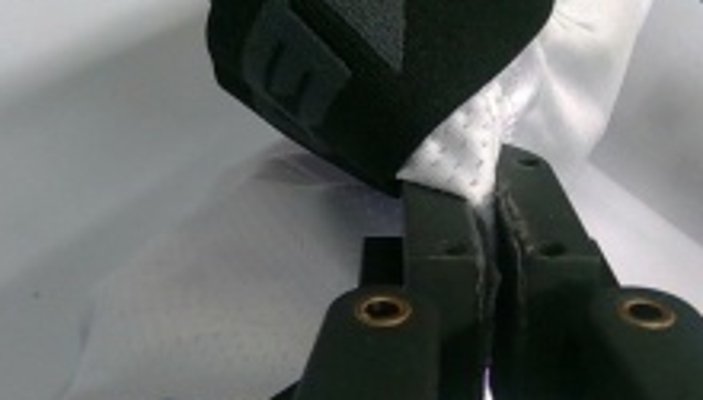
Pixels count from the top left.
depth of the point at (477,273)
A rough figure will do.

8 cm

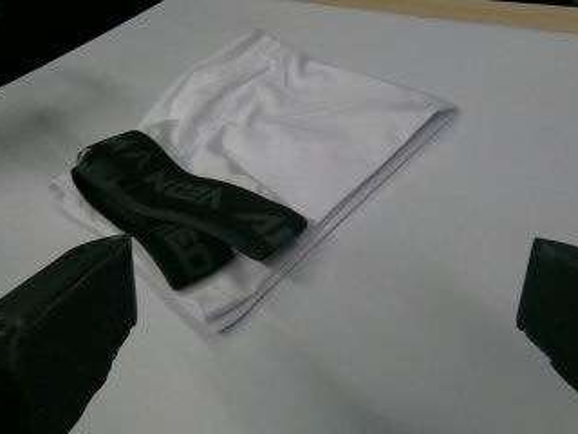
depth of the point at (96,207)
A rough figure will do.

25 cm

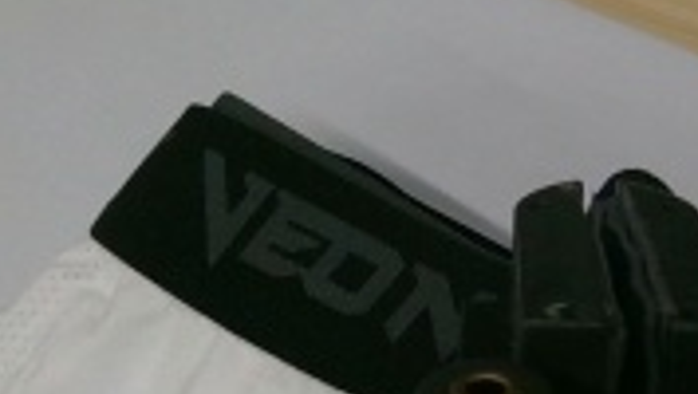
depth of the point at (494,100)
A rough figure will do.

23 cm

